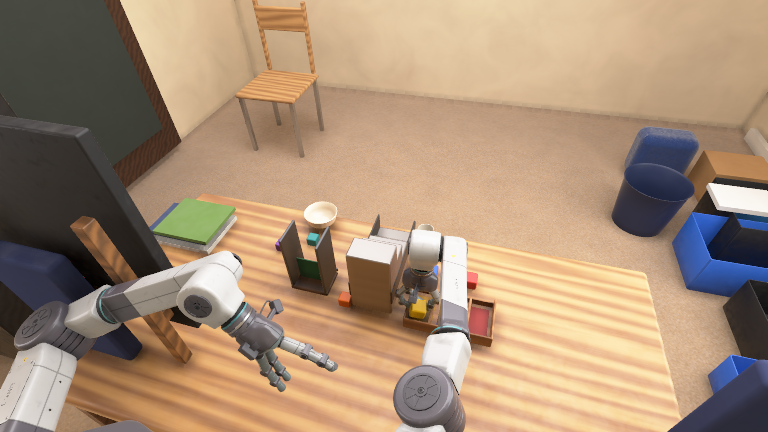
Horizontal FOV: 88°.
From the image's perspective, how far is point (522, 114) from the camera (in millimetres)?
3438

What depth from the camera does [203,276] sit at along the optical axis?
2.146 feet

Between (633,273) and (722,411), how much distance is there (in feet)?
2.113

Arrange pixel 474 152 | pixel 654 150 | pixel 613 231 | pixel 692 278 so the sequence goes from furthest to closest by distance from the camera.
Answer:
1. pixel 474 152
2. pixel 654 150
3. pixel 613 231
4. pixel 692 278

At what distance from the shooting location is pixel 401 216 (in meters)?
2.530

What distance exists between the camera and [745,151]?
9.646 feet

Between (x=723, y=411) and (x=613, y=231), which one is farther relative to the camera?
(x=613, y=231)

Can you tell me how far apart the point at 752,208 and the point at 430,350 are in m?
2.283

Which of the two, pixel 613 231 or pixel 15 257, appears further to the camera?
pixel 613 231

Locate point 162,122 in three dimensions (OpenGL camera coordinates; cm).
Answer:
(-165.5, 69.8, -295.5)

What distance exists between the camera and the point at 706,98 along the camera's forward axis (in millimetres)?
3092

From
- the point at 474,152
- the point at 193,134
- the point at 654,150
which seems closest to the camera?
the point at 654,150

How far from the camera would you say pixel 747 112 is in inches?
121.15

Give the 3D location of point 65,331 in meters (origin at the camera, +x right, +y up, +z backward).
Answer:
(-0.606, -0.220, -0.753)

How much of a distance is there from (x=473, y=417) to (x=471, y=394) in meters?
0.053

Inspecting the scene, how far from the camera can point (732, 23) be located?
107.94 inches

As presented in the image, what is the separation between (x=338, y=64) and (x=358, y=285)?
10.389 ft

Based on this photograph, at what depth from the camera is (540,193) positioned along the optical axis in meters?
2.656

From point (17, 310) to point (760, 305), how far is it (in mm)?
3059

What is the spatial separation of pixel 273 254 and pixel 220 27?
3055 millimetres

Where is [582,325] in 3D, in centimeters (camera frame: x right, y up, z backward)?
(54.6, -30.1, -108.7)

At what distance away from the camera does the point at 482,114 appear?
345.8cm

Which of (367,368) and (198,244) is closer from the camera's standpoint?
(367,368)
